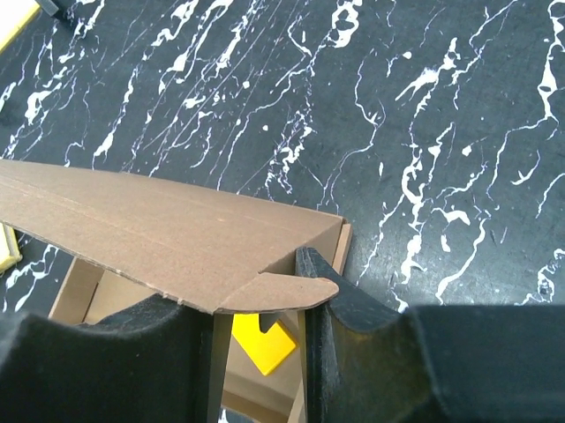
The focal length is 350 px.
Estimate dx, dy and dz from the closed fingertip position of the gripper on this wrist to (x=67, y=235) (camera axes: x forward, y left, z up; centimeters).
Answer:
(-4.6, 5.7, 1.0)

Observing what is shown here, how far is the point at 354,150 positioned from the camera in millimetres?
267

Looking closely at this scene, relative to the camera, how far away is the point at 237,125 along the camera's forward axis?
0.992ft

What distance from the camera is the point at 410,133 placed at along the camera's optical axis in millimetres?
257

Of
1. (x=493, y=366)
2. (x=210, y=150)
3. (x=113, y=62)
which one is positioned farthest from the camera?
(x=113, y=62)

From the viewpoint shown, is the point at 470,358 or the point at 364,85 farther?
the point at 364,85

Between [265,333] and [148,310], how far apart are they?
165mm

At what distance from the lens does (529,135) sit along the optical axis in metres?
0.233

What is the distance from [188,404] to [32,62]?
0.481 metres

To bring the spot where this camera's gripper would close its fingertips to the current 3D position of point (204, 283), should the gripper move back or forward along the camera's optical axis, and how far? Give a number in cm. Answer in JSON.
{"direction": "back", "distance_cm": 5.3}

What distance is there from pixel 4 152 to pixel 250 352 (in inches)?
14.46

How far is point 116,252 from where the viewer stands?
97mm

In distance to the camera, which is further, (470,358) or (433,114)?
(433,114)

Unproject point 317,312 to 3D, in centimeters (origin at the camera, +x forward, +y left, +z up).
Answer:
(9.2, -0.9, -2.6)

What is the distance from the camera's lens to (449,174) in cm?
24.3

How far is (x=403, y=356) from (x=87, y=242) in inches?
3.67

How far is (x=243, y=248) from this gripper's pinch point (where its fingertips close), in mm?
30

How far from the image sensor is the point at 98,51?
0.375m

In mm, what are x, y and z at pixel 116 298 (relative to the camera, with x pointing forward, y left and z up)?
(290, 140, -70)

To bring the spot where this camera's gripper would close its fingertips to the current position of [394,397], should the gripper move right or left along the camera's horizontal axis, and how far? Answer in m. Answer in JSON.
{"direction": "right", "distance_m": 0.023}

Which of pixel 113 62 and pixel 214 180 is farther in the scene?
pixel 113 62

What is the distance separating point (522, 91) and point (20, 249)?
462mm

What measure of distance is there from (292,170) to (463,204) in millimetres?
126

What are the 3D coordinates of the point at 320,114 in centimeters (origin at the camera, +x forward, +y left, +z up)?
(28.2, -3.0, 8.2)

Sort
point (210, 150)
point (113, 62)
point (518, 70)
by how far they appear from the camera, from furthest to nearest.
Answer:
point (113, 62) → point (210, 150) → point (518, 70)

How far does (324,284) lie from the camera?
9.8 centimetres

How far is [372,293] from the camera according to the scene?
0.241 meters
